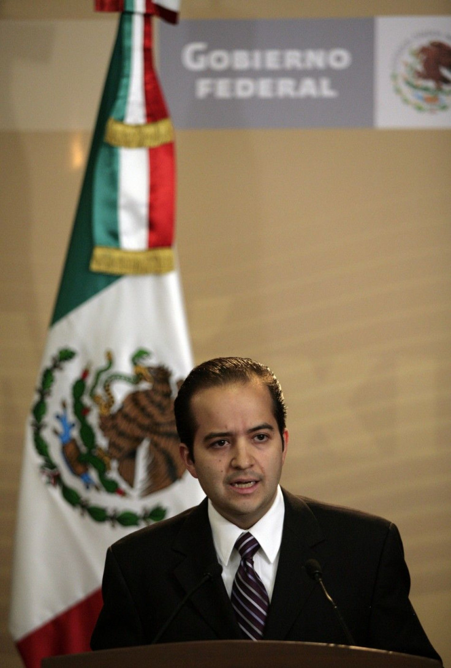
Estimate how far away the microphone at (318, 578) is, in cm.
568.1
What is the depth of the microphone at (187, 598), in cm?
567.8
